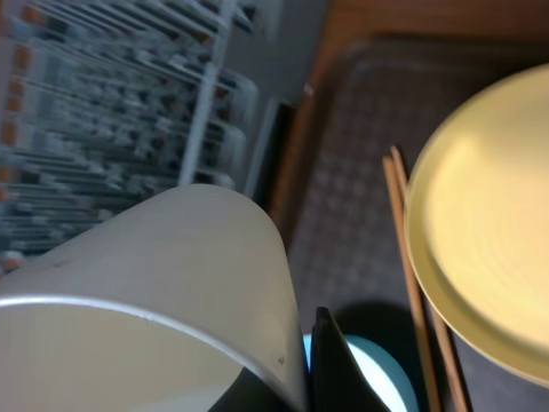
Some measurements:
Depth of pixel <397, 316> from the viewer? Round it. 28 cm.
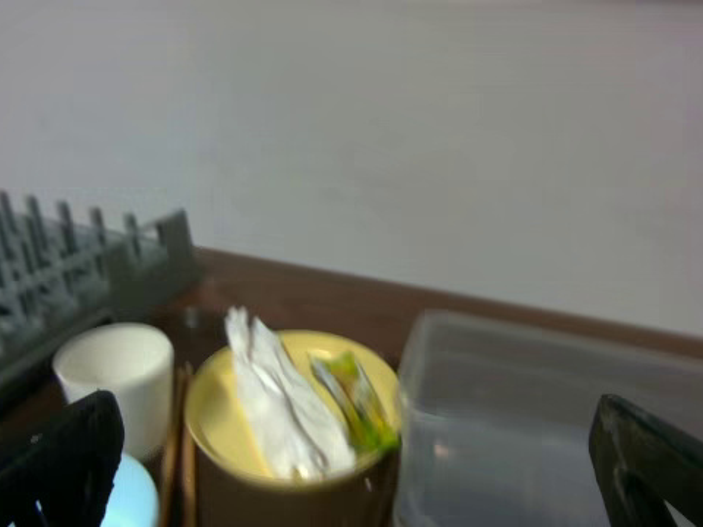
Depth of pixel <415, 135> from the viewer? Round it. 58 cm.
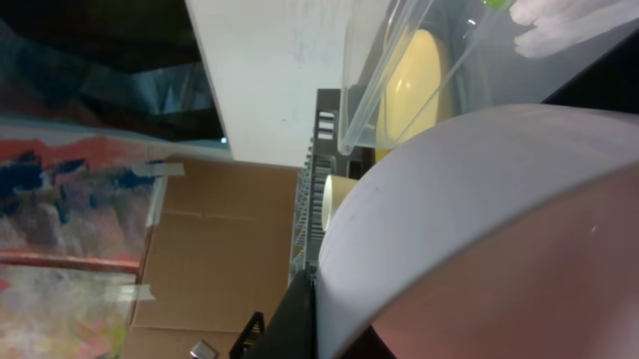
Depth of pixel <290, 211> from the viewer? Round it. 121 cm.
